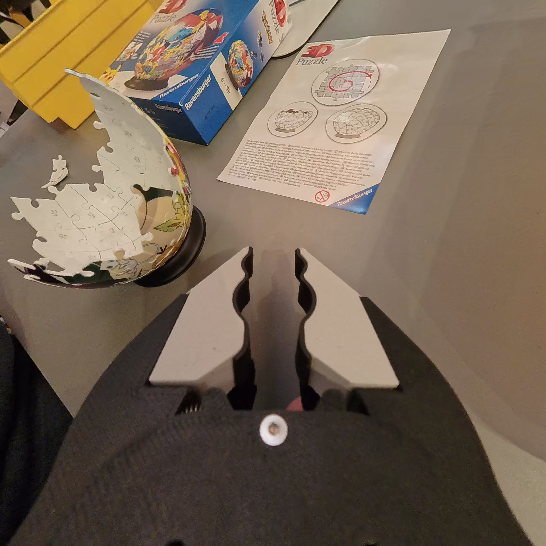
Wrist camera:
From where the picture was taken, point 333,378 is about 6.5 cm away.
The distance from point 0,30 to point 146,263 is 50.9 cm.
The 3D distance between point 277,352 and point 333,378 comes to 9.1 cm.
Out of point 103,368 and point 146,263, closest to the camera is point 146,263.
